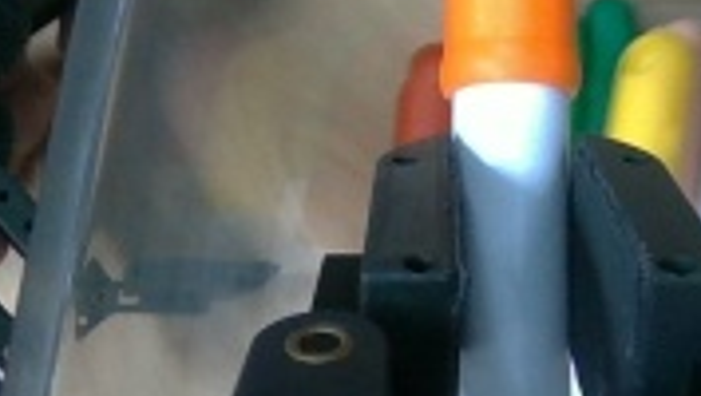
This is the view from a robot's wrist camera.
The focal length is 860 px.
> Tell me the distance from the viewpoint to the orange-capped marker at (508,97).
Somewhere near 101 mm.
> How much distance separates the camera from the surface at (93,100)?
The surface at (93,100) sits about 125 mm away.
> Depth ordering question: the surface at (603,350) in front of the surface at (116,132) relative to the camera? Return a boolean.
true
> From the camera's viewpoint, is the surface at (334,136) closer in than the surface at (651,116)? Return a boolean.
false
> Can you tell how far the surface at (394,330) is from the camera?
I'd say 79 mm.
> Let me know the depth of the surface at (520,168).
Depth: 98 mm.
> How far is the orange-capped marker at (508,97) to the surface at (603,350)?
Somewhere around 32 mm.
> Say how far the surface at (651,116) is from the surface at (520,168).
My estimate is 94 mm.
